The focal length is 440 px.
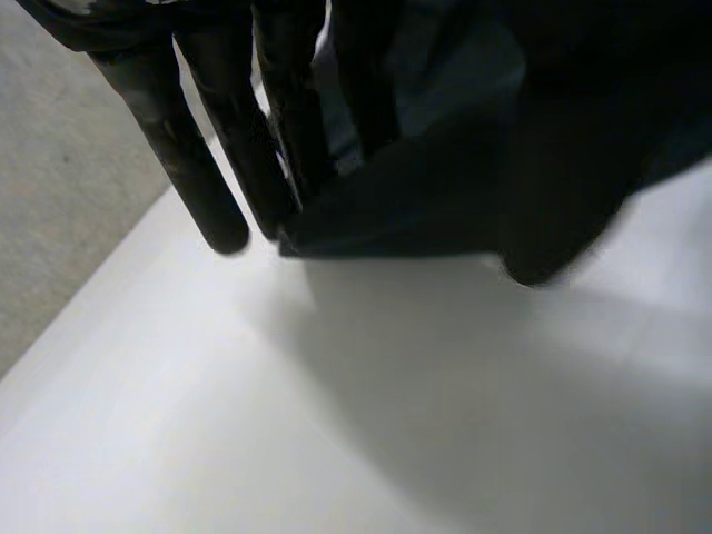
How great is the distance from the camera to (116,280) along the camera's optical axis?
443mm

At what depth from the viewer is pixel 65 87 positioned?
0.467 m

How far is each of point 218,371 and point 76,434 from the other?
0.465ft

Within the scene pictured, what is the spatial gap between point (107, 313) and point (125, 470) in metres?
0.209

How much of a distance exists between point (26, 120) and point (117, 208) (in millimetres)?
122

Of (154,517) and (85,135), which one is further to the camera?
(85,135)

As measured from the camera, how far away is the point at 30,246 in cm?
47.9

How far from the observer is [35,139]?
462 millimetres

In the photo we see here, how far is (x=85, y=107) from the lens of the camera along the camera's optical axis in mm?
481

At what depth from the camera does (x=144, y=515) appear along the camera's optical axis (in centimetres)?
19.8

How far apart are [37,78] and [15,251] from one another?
0.610ft

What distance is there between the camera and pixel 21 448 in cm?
33.3

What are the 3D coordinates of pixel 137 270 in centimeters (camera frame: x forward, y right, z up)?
(41.6, -21.0, 0.0)

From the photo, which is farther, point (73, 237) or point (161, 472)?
point (73, 237)

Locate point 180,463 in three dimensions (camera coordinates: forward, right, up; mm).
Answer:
(204, -83, -91)

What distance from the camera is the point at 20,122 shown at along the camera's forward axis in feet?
1.482

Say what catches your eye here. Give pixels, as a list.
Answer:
- shorts (413, 211)
